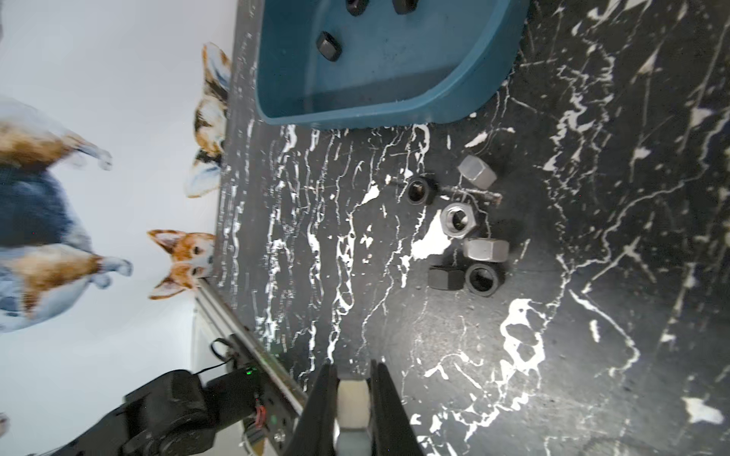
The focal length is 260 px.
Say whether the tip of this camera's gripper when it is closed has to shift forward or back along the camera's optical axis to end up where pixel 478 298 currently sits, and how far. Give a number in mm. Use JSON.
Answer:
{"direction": "forward", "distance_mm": 86}

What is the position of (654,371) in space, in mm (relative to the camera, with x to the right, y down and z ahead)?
(147, 64, 125)

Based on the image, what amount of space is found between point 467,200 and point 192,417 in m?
0.357

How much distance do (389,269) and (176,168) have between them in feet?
1.687

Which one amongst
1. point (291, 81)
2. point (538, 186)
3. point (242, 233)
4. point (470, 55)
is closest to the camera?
point (470, 55)

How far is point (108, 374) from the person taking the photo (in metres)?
0.515

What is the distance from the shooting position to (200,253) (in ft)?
1.937

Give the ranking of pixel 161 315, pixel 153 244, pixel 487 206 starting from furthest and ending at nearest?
pixel 161 315
pixel 153 244
pixel 487 206

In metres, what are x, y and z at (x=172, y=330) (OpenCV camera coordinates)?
(-0.416, 0.211, 0.584)

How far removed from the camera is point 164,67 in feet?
1.560

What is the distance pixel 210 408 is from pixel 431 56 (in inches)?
16.86

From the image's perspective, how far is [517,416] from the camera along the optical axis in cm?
16.4

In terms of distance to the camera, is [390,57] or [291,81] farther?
[291,81]

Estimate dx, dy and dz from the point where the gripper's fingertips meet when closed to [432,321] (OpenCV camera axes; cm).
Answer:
(6.2, 1.7, 10.9)

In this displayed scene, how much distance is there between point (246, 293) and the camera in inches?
16.84

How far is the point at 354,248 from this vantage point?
263 mm

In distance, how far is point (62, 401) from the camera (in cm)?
47.3

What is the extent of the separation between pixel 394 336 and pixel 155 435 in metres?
0.270

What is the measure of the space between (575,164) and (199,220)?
63.9cm

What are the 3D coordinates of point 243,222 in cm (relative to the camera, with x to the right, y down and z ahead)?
(-19.1, -1.4, 43.9)

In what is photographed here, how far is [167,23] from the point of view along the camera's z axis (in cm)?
46.4

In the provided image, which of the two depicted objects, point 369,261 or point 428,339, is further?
point 369,261

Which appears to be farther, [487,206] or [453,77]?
[487,206]

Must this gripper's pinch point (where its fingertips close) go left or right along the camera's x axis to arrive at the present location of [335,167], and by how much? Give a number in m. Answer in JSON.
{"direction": "left", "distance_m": 0.022}

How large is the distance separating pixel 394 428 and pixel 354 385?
23 mm

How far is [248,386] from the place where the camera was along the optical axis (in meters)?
0.361

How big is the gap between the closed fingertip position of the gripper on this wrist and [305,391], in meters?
0.264
